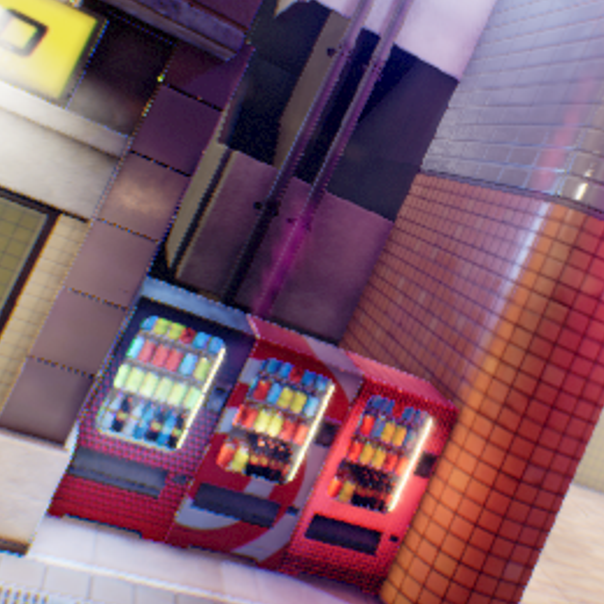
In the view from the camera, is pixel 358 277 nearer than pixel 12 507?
No

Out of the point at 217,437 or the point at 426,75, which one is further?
the point at 426,75

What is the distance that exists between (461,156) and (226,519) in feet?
18.5

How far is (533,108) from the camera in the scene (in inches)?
340

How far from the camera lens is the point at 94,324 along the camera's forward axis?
637 cm

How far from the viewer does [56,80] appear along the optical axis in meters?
5.87

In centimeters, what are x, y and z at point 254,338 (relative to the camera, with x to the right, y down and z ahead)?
(-38, 29, 722)

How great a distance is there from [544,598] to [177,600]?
526cm

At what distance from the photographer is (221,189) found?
1118cm

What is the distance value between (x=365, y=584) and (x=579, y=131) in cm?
521

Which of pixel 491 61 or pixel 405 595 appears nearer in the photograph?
pixel 405 595

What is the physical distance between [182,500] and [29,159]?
11.1 ft

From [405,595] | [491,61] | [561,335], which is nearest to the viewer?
[561,335]

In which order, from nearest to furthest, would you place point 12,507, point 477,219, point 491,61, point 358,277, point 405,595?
point 12,507, point 405,595, point 477,219, point 491,61, point 358,277

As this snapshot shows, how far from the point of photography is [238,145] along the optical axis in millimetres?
15548

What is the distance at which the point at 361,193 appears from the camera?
14.1 meters

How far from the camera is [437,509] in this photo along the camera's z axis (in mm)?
7791

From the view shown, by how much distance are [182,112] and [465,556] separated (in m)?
5.03

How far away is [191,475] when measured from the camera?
24.4ft

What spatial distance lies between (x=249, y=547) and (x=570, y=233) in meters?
4.38

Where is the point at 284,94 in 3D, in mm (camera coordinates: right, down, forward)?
(-339, -5051, 17724)

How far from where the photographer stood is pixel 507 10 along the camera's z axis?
10.6 meters

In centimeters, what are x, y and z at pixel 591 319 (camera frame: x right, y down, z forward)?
(293, 17, 718)
